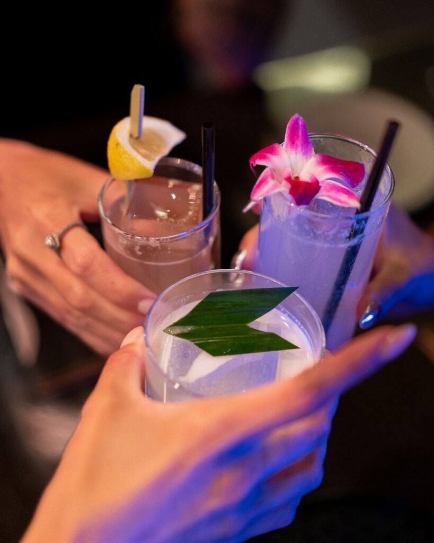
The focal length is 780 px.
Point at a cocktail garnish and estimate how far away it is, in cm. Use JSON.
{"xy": [232, 322], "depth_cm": 36.1}
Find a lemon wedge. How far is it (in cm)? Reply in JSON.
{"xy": [141, 148], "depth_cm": 43.0}
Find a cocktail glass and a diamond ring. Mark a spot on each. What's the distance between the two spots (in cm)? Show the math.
Cocktail glass: at (325, 241), depth ≈ 37.8 cm
Diamond ring: at (59, 235), depth ≈ 46.3 cm
Gap across the image ≈ 14.7 cm
Depth gap = 46.3 - 37.8 = 8.5 cm
Straight-line distance = √(gap across the image² + depth gap²) = √(14.7² + 8.5²) = 17.0 cm
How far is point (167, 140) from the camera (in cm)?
44.8
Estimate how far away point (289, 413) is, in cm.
30.3
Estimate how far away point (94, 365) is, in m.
0.50
